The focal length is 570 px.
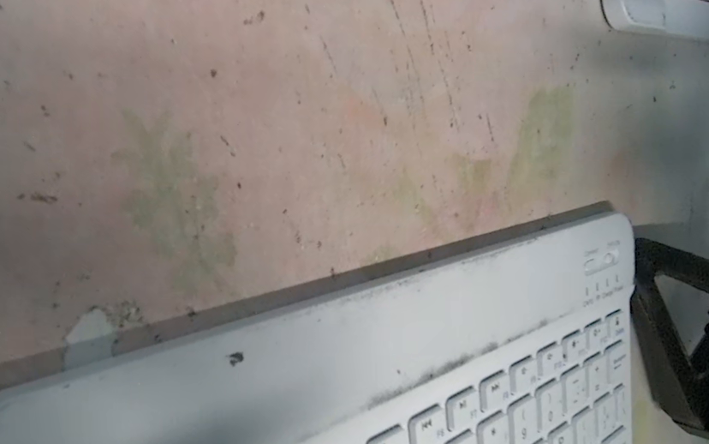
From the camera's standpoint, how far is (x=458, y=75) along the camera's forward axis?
17.5cm

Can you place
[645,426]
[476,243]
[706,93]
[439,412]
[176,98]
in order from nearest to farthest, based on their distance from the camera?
[176,98], [439,412], [476,243], [645,426], [706,93]

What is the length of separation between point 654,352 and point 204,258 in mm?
210

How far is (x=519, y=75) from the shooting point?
0.648 ft

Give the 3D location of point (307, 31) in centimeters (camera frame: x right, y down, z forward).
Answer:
(-1.2, -3.9, 13.4)

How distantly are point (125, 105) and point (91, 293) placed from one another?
0.033 metres

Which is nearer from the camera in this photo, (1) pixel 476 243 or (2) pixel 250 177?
(2) pixel 250 177

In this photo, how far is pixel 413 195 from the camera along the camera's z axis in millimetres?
160

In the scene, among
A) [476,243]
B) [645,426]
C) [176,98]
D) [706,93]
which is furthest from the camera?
[706,93]

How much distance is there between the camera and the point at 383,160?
0.152 m

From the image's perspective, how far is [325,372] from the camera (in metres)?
0.132

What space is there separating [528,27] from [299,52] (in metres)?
0.098

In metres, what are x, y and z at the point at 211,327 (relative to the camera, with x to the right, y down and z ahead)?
(-0.030, 0.021, 0.114)

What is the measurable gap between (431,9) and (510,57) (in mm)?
39

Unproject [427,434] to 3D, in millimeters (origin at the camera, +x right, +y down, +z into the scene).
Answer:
(19, 55, 157)

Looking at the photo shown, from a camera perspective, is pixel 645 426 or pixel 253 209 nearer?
pixel 253 209

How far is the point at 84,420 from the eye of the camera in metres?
0.093

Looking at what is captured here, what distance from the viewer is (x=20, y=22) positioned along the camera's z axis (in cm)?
9.1

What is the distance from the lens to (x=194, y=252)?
0.112 meters

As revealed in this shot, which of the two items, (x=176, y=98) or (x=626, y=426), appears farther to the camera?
(x=626, y=426)

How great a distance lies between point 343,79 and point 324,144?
0.052 feet

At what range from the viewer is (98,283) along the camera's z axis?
9.8 cm

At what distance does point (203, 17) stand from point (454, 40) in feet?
0.267
